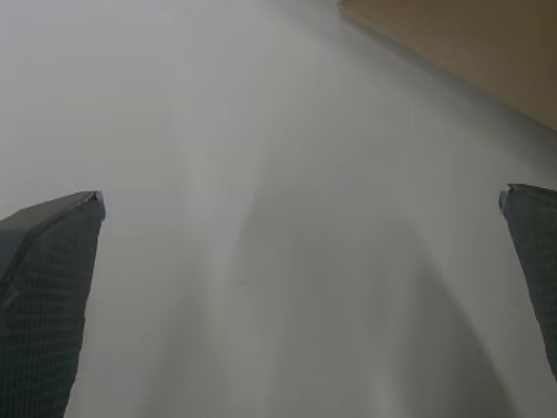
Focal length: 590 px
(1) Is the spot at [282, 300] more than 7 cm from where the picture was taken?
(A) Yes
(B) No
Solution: (A)
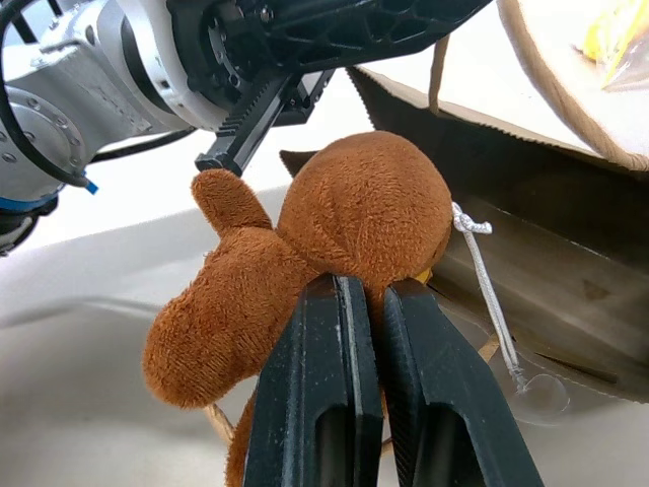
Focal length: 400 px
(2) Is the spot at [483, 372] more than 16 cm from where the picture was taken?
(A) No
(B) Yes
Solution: (A)
